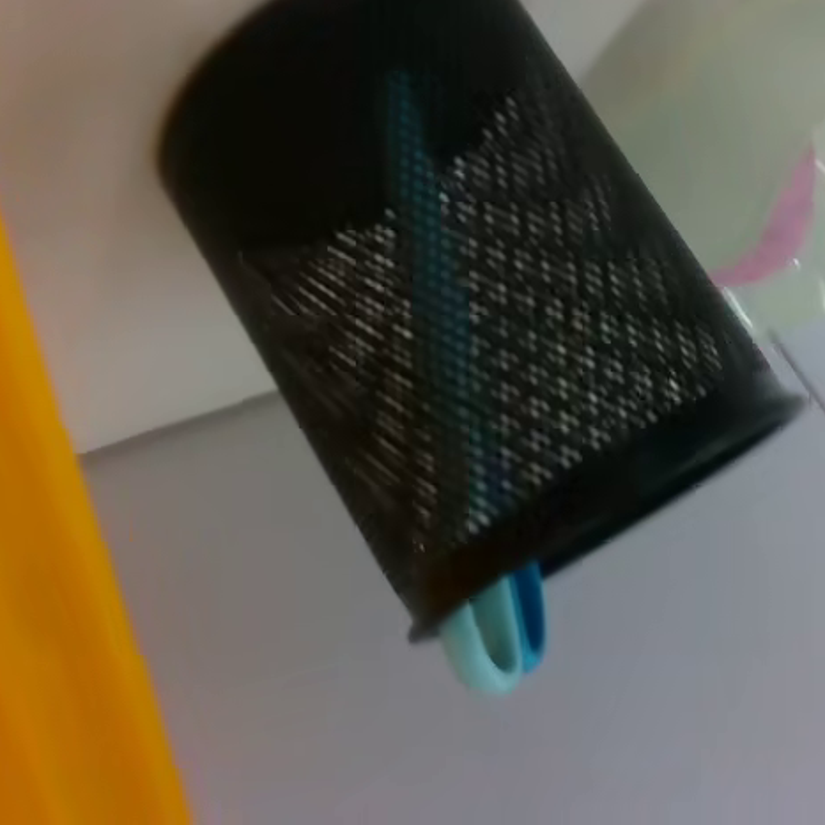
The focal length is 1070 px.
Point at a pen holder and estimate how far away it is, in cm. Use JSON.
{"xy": [471, 346], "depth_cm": 17.3}
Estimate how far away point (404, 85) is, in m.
0.183
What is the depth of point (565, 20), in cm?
24.1
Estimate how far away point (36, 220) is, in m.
0.200
